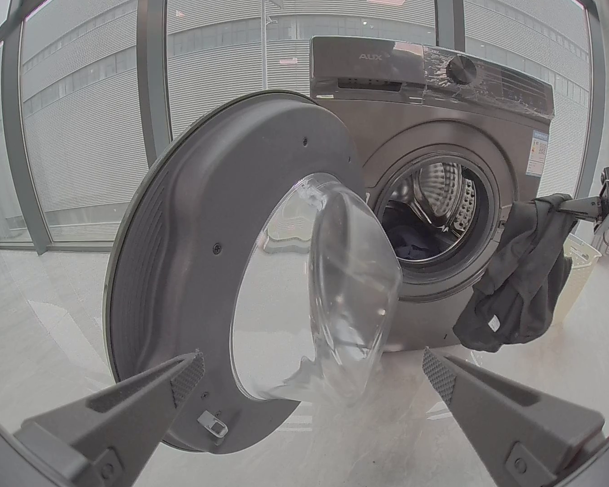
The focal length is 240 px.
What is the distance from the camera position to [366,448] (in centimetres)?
44.6

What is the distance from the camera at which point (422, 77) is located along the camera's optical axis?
1.131ft

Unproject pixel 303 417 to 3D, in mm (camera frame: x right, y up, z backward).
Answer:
(-5, -453, -529)

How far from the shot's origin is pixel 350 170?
322mm

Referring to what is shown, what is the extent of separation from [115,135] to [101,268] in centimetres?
82.0

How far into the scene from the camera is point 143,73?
2.694ft

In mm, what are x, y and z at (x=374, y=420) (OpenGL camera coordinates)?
(178, -461, -509)

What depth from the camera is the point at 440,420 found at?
479mm

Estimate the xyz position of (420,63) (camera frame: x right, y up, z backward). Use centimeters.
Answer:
(21.4, 33.2, -33.7)

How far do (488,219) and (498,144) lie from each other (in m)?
0.181

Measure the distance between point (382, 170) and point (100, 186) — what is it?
1.587 metres

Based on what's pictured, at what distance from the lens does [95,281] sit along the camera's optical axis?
3.662ft

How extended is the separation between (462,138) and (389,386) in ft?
2.192

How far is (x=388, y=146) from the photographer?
42.6 centimetres

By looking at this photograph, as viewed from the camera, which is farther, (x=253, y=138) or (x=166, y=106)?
(x=166, y=106)

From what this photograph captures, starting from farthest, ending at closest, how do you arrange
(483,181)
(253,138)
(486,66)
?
(483,181) > (486,66) > (253,138)

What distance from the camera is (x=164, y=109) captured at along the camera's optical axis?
0.996 metres

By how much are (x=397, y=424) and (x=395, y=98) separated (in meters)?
0.751

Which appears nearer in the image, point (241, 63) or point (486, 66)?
point (486, 66)

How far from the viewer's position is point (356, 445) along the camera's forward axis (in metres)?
0.456

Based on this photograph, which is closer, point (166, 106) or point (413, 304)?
point (413, 304)

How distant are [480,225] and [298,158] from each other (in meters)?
0.549

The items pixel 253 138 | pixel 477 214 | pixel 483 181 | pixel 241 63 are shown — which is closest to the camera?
pixel 253 138
